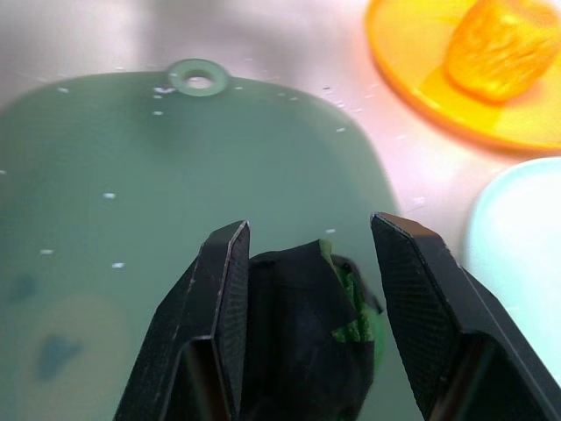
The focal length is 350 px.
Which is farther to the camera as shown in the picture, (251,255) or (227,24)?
(227,24)

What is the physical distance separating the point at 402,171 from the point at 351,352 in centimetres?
14.7

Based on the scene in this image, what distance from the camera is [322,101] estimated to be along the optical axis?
227 mm

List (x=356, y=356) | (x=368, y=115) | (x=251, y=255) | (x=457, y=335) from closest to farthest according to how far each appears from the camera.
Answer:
1. (x=457, y=335)
2. (x=356, y=356)
3. (x=251, y=255)
4. (x=368, y=115)

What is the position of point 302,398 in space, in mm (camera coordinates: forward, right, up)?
(81, 6, -44)

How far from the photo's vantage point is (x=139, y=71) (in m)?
0.211

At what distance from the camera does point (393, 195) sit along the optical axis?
19.6 cm

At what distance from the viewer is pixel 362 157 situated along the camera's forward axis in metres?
0.206

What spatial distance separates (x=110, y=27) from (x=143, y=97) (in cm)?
7.3

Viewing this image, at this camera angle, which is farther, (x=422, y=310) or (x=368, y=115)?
(x=368, y=115)

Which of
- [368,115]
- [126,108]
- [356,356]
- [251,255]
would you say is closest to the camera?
[356,356]

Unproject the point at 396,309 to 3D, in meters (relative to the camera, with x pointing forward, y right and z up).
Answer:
(0.084, 0.029, -0.024)

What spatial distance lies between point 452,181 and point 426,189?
0.068 feet

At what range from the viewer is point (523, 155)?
0.236m

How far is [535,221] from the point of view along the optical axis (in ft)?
0.650

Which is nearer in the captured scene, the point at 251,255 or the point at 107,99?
the point at 251,255

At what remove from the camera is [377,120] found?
0.751ft

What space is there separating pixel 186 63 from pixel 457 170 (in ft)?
0.606

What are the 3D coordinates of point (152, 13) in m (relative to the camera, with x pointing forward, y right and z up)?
(0.243, -0.088, 0.139)

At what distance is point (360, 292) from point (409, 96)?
7.16 inches

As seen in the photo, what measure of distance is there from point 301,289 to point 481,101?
0.238 metres

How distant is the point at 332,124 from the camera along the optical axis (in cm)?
21.6

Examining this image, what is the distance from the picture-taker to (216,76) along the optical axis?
21.9 cm
